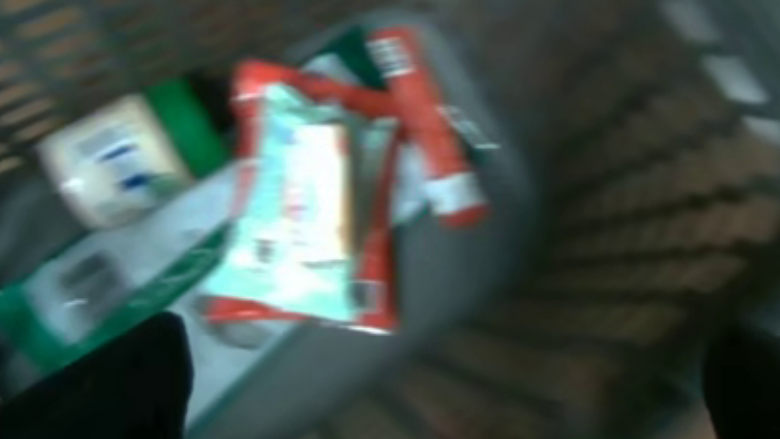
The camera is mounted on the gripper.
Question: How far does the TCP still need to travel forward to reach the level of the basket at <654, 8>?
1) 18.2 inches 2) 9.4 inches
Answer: 2

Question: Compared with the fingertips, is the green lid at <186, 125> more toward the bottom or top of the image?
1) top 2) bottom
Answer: 1

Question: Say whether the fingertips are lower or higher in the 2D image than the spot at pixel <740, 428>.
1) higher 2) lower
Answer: 1

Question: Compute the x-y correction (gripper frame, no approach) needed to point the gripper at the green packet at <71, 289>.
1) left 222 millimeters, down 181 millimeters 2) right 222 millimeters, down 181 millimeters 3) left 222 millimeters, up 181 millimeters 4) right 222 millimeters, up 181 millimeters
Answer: 1

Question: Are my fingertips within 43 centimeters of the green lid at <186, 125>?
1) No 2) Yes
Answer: 2

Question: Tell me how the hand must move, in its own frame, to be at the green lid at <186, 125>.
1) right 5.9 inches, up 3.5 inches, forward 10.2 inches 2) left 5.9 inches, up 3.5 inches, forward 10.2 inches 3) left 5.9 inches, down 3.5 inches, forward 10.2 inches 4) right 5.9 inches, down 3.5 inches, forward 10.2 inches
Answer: 3

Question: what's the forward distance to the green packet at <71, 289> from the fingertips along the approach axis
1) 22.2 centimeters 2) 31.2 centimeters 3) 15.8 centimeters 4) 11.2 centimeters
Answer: 1

